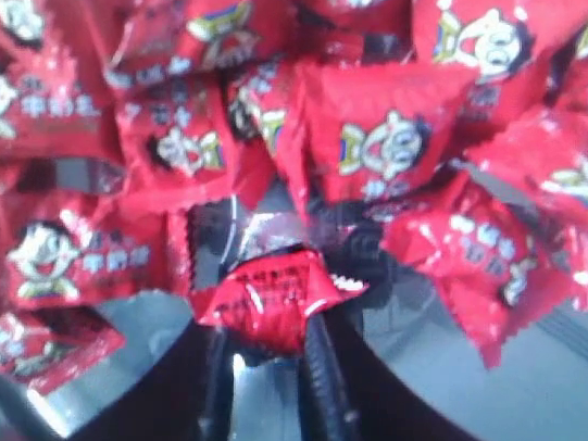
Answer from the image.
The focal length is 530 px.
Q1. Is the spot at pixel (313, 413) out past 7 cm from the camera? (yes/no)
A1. yes

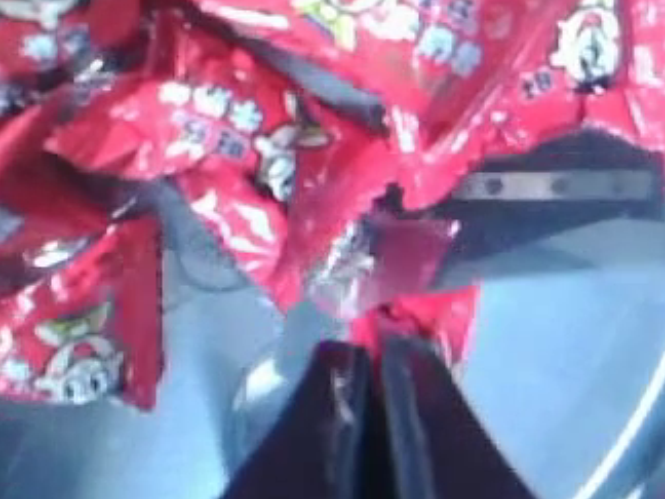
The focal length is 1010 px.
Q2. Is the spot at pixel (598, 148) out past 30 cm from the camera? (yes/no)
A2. no

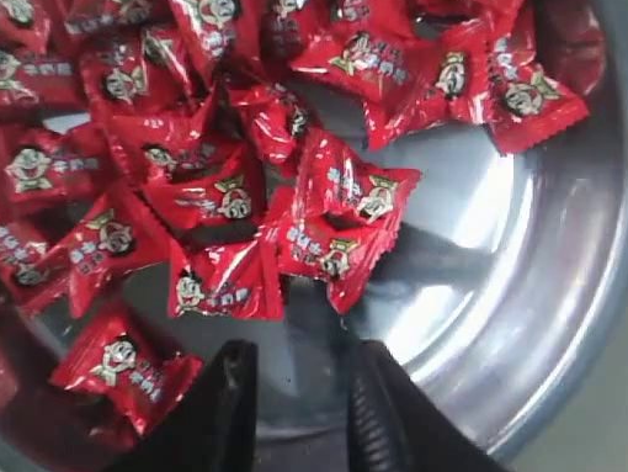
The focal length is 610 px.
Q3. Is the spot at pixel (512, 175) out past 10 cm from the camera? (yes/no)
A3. yes

